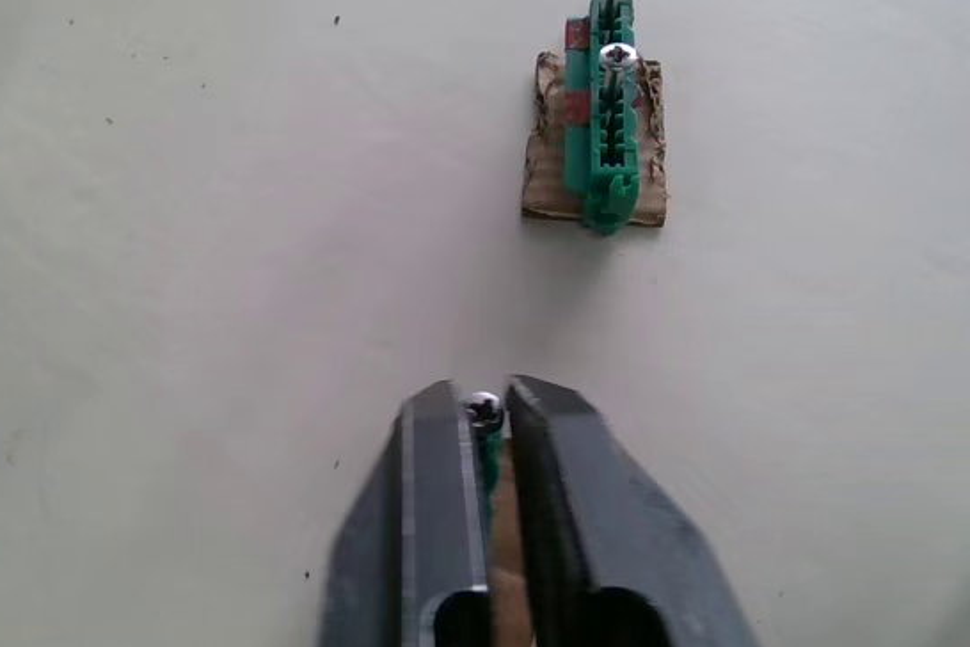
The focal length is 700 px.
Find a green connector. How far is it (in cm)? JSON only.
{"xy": [601, 139], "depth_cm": 12.5}
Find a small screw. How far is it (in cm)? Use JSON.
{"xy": [617, 57], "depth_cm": 12.5}
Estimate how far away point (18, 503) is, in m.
0.123
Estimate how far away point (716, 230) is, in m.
0.132
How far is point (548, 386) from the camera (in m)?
0.095
